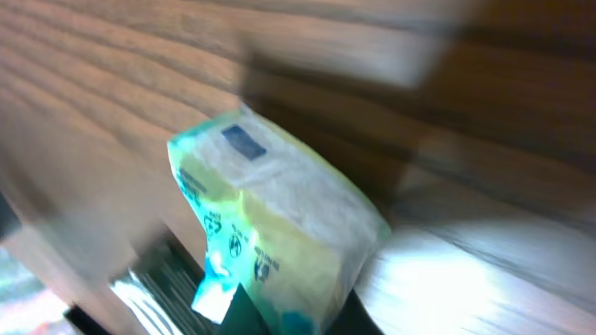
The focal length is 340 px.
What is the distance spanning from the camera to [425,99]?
67 millimetres

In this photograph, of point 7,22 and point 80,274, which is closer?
point 7,22

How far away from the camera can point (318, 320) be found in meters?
0.06

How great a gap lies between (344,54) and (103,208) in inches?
7.68

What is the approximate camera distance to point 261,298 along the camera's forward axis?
0.07 metres

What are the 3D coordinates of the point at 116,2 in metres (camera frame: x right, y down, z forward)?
(-0.056, -0.051, 0.100)

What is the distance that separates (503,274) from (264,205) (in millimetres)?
58

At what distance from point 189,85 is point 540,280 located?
0.340 ft

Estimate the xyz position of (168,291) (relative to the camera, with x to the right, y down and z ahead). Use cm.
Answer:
(-6.5, 6.2, 16.5)

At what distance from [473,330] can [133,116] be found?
0.14 m

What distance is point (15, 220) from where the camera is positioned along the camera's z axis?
0.39 meters

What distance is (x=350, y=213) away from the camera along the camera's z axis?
0.07 meters

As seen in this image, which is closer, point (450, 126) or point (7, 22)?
point (450, 126)

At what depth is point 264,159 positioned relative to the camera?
0.256 feet

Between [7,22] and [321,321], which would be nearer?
[321,321]

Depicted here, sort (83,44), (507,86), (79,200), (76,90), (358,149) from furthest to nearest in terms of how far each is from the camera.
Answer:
(79,200) > (76,90) > (83,44) > (358,149) > (507,86)

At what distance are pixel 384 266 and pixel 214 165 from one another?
0.189ft

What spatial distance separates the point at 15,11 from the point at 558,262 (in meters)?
0.20

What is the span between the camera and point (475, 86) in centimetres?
6.1

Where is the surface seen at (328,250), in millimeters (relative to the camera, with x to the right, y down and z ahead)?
(6, 17, 68)

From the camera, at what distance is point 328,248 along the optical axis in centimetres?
6.8

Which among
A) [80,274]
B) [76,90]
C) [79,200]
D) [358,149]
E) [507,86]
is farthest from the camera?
[80,274]

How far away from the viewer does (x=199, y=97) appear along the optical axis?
0.336 feet
